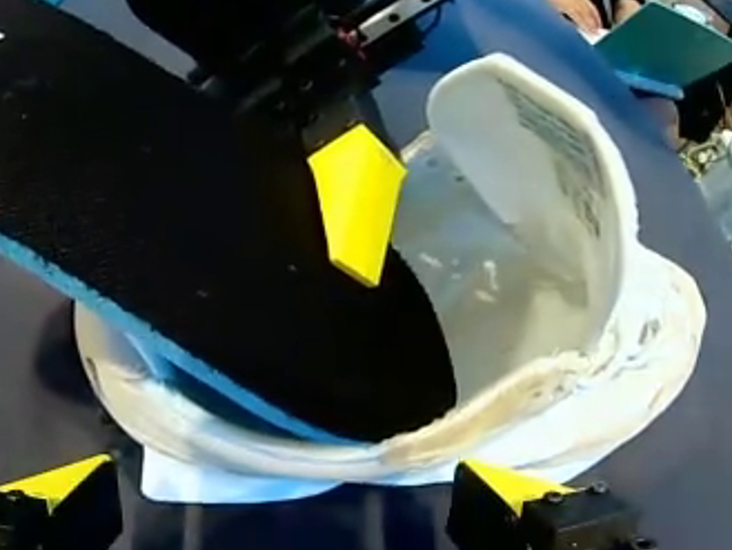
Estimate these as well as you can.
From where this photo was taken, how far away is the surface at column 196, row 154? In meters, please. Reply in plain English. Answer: From the lens, the surface at column 196, row 154 is about 0.093 meters away.
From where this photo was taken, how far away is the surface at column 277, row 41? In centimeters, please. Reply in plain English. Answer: The distance from the camera to the surface at column 277, row 41 is 16.4 centimeters.
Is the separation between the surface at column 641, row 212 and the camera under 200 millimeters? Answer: Nope.
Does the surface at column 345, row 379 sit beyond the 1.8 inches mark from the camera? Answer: Yep.
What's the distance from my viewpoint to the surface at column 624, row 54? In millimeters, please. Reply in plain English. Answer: The distance from the camera to the surface at column 624, row 54 is 752 millimeters.
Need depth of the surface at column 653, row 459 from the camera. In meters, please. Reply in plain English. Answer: From the lens, the surface at column 653, row 459 is about 0.211 meters away.
